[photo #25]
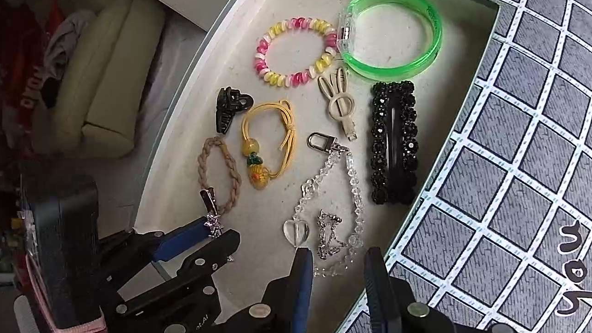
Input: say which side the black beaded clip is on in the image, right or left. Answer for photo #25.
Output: Right
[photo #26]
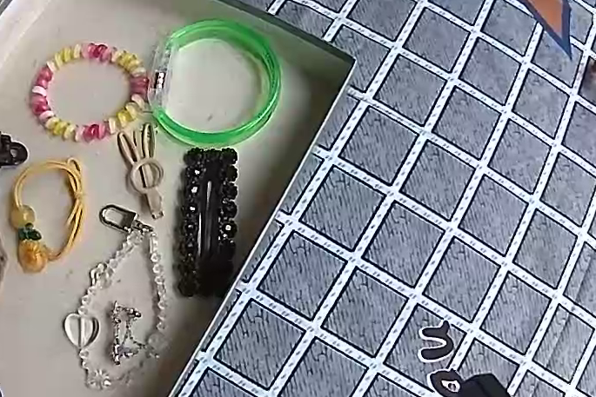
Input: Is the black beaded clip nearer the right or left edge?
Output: Left
